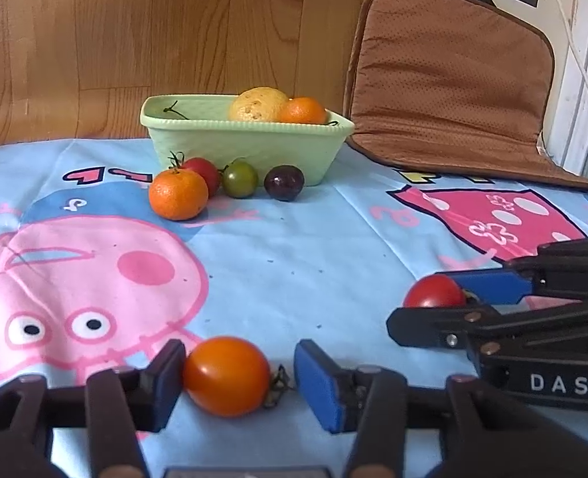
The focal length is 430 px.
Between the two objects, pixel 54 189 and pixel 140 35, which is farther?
pixel 140 35

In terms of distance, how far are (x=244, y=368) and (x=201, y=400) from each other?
19 mm

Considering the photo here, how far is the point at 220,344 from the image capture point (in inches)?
5.63

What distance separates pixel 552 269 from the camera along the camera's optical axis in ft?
0.58

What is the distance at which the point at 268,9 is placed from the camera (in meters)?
0.45

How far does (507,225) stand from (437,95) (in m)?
0.28

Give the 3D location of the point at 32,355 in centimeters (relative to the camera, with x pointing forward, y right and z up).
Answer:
(14.1, -10.3, -4.6)

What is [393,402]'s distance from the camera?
0.271ft

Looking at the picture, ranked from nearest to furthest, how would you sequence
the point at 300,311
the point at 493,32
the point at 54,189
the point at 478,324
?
the point at 478,324 → the point at 300,311 → the point at 54,189 → the point at 493,32

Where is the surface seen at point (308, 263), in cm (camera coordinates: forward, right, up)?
(24.1, 0.8, -1.4)

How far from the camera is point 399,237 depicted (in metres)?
0.28

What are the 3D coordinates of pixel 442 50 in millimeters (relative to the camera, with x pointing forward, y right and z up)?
(512, 206, 254)

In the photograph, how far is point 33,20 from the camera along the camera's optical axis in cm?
37.2

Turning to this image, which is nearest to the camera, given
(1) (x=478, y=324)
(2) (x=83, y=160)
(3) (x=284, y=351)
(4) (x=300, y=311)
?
(1) (x=478, y=324)

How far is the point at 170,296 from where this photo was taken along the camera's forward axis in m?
0.20

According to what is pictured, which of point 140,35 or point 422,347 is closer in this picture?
point 422,347

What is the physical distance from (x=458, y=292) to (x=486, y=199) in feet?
0.75

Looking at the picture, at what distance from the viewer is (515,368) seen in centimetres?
11.9

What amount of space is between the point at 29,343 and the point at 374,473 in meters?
0.15

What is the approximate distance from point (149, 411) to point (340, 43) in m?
0.51

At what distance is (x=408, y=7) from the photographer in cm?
47.6

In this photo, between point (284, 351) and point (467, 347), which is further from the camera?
point (284, 351)

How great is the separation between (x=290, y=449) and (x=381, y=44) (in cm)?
49.4
